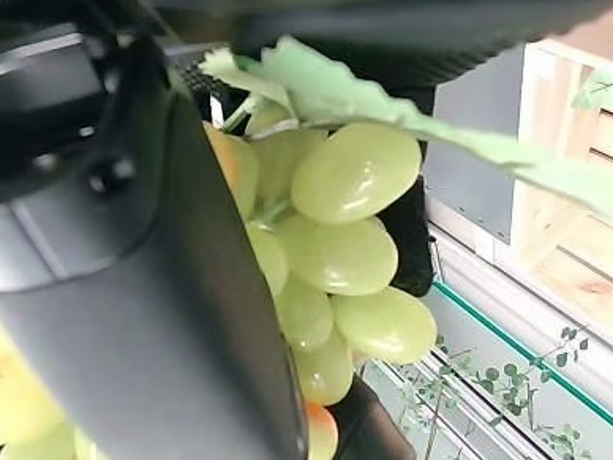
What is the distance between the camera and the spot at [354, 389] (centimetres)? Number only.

16.0

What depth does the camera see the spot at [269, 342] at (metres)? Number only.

0.074

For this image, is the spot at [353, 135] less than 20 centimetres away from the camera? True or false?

True

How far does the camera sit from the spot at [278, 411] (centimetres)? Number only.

7.4

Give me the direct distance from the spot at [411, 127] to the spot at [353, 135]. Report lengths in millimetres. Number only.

13

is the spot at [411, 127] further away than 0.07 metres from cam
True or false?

True

